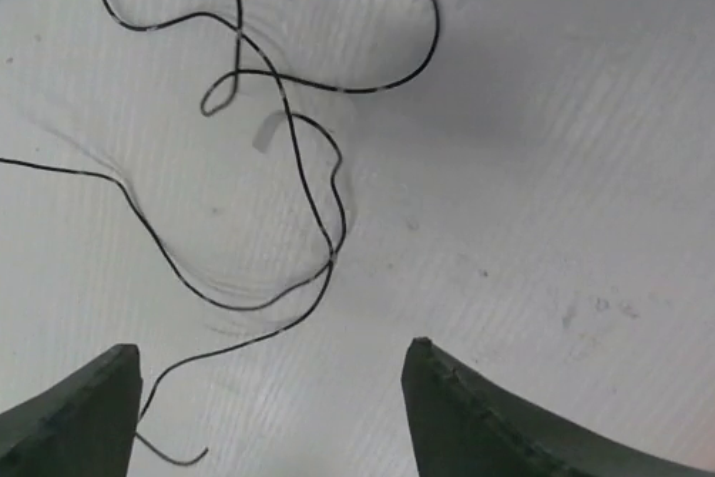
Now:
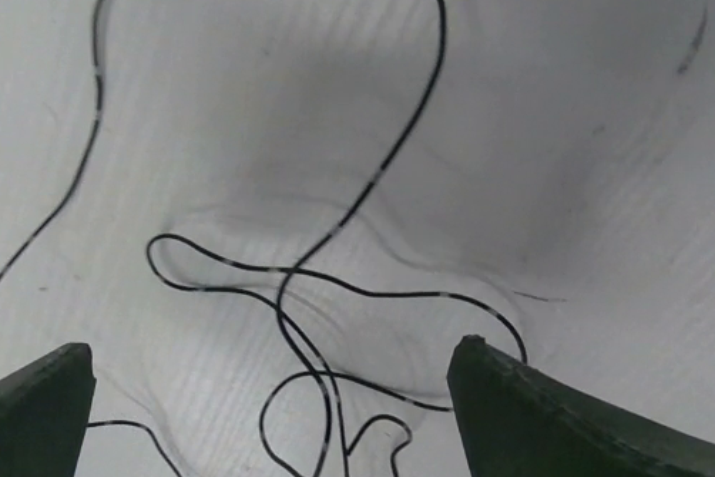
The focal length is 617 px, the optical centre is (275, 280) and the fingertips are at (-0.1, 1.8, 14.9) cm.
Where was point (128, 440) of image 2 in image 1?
[101, 192]
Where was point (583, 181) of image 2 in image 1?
out of view
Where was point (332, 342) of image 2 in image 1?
[271, 34]
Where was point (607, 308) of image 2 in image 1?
out of view
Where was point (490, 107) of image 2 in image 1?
out of view
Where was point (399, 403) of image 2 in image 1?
[336, 93]
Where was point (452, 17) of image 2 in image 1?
out of view
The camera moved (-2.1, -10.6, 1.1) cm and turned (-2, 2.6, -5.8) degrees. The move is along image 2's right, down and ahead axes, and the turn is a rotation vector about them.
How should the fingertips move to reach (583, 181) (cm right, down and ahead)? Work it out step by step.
Match in image 1: out of view, so can't triangulate
Estimated depth: about 15.1 cm
Right of the camera = (x - centre x) * depth / focal length = (583 - 275) * 15.1 / 617 = 7.5 cm
Down from the camera = (y - centre y) * depth / focal length = (181 - 280) * 15.1 / 617 = -2.4 cm
From the fingertips = (right, down, depth) - fingertips = (7.5, -2.4, 15.1) - (-0.1, 1.8, 14.9) = (7.6, -4.2, 0.2) cm
Would closing now pinch that exact spot? no
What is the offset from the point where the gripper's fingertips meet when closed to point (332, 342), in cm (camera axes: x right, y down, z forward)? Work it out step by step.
Match in image 1: (271, 34)
Lens distortion: small
Without the rotation = (271, 34) rotated by (2, -2.6, 5.8) degrees = (269, 8)
Parallax in y = 8 - 342 = -334 px
Pixels from centre = 8 - 280 = -272 px
Depth = (focal length * move down - pixels from centre * move ahead) / parallax = (617 * (-10.6) - (-272) * 1.1) / (-334) = (-6540.2 - (-299.2)) / (-334) = -6241 / (-334) = 18.7 cm
Right of the camera = (x - centre x) * depth / focal length = (332 - 275) * 18.7 / 617 = 1.7 cm
Down from the camera = (y - centre y) * depth / focal length = (342 - 280) * 18.7 / 617 = 1.9 cm
From the fingertips = (right, down, depth) - fingertips = (1.7, 1.9, 18.7) - (-0.1, 1.8, 14.9) = (1.8, 0.1, 3.8) cm
Would closing now pinch that exact spot? no
